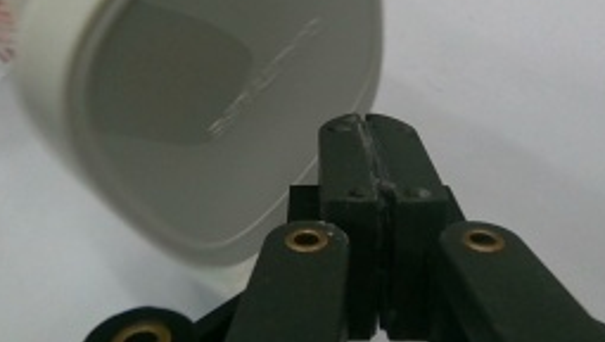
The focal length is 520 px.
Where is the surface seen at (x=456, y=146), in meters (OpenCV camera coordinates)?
(0.073, -0.012, 0.241)

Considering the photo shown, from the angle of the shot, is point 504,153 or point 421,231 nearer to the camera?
point 421,231

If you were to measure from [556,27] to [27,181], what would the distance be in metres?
0.309

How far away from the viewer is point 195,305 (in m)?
0.233

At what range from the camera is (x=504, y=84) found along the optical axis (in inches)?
9.94

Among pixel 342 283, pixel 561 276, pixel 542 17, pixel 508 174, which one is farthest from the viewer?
pixel 542 17

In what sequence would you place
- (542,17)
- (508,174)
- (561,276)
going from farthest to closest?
(542,17) → (508,174) → (561,276)

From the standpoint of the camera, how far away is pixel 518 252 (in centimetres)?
6.9

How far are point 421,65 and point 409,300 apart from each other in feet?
0.698

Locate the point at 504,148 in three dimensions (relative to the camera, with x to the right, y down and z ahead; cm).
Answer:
(9.3, -1.0, 23.4)

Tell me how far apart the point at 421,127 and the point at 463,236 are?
7.29 inches

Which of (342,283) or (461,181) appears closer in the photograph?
(342,283)

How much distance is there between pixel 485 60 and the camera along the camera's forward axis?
0.264m

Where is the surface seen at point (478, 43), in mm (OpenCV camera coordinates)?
(95, -69, 272)

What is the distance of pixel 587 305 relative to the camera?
0.624 ft

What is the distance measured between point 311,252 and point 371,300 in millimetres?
18

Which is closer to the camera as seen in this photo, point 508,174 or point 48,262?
point 508,174

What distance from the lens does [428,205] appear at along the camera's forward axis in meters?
0.078

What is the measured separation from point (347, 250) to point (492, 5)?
0.847 feet

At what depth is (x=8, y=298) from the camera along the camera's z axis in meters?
0.265

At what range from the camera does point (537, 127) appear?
9.24 inches

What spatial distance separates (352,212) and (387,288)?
0.014m

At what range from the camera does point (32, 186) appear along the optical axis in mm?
303
